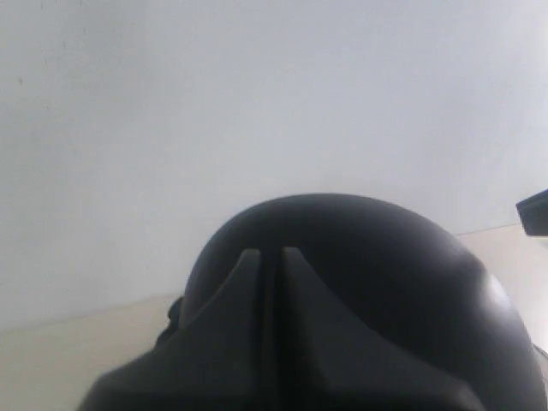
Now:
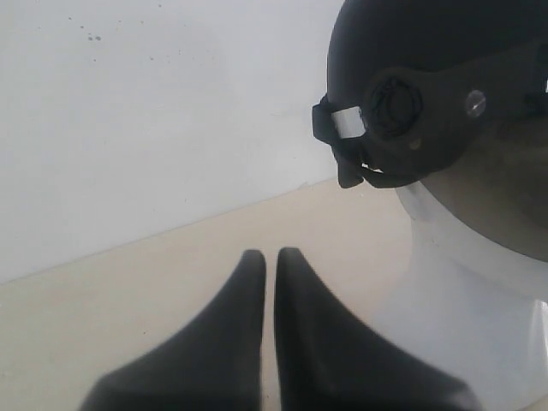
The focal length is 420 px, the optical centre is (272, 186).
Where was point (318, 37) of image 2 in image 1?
[202, 155]
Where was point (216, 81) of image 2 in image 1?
[74, 177]
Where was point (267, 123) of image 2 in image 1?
[125, 227]
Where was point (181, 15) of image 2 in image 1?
[50, 104]
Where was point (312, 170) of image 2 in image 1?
[165, 279]
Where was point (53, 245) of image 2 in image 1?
out of view
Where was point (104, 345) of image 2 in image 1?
out of view
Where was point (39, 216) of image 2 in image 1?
out of view
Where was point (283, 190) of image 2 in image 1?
[126, 296]
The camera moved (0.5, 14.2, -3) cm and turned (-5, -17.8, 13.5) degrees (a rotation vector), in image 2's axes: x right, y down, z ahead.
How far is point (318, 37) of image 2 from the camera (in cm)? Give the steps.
Match in image 1: (202, 155)
Lens distortion: small
Without the rotation = (202, 155) rotated by (5, 17.8, -13.5) degrees = (323, 120)
Parallax in y = 120 - 37 = 83 px
Pixels from centre = 120 - 186 = -66 px
Depth = (focal length * move down - pixels from centre * move ahead) / parallax = (420 * 14.2 - (-66) * (-3)) / 83 = (5964 - 198) / 83 = 5766 / 83 = 69.5 cm
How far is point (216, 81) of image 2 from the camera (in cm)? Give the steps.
Match in image 1: (74, 177)
Lens distortion: small
Without the rotation = (74, 177) rotated by (5, 17.8, -13.5) degrees = (215, 171)
Parallax in y = 171 - 81 = 90 px
Pixels from centre = 171 - 186 = -15 px
Depth = (focal length * move down - pixels from centre * move ahead) / parallax = (420 * 14.2 - (-15) * (-3)) / 90 = (5964 - 45) / 90 = 5919 / 90 = 65.8 cm
